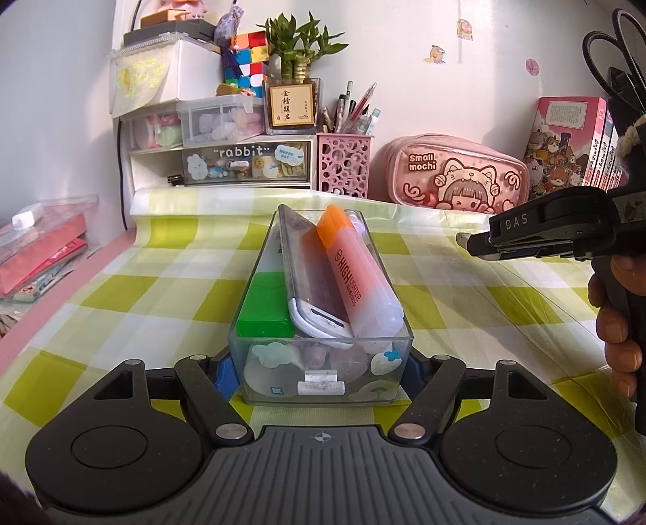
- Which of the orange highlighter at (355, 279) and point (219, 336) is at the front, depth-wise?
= orange highlighter at (355, 279)
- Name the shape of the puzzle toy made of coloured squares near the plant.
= A cube
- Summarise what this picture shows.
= A black gripper faces a clear container of stationery on a desk, with a hand holding another black device at the right and a pink pencil case, plant and storage boxes behind.
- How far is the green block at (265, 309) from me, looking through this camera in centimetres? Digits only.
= 11.2
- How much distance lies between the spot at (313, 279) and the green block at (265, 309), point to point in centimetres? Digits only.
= 2.8
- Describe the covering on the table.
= The table is covered with a yellow-green and white checked cloth.
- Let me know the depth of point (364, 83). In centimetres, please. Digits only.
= 38.4
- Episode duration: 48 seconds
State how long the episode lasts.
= 48 seconds
